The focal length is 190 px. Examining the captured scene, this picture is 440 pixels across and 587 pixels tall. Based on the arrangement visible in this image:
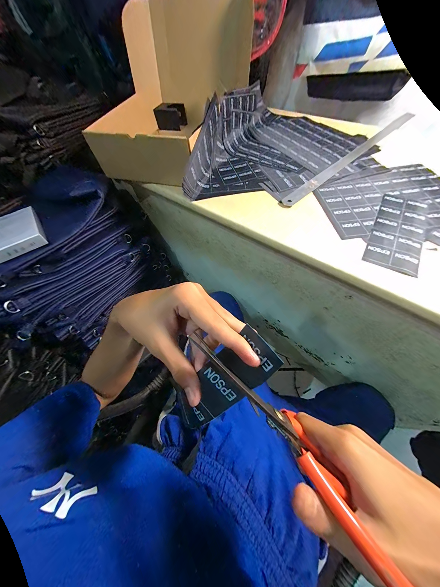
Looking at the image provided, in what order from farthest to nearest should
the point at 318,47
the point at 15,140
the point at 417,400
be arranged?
the point at 15,140 → the point at 318,47 → the point at 417,400

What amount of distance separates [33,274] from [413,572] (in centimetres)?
66.1

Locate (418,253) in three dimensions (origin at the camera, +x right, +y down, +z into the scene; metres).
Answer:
(0.327, -0.066, 0.320)

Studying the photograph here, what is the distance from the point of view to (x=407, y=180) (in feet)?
1.399

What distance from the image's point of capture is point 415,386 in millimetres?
443

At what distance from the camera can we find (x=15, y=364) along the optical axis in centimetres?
43.7

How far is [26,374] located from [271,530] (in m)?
0.575

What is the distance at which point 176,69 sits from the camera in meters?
0.580

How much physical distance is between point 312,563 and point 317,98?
43.96 inches

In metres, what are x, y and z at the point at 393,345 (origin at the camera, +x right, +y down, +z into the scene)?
(0.349, 0.105, 0.392)

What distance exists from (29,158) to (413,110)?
4.079 ft

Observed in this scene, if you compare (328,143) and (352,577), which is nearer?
(352,577)

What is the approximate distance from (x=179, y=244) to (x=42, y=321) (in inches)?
16.82

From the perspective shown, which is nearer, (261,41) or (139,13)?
(139,13)

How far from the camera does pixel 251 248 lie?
445 millimetres

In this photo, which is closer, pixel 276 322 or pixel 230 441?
pixel 230 441

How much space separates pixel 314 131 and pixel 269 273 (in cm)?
46.8

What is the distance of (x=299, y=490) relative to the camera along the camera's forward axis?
11.6 centimetres

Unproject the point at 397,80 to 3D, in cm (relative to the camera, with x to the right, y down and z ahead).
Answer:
(48.6, -58.4, 53.1)

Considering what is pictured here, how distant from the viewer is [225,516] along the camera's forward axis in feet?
0.880

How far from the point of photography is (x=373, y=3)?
1.439ft

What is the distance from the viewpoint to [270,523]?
28.4 cm

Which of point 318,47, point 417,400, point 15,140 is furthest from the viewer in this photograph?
point 15,140
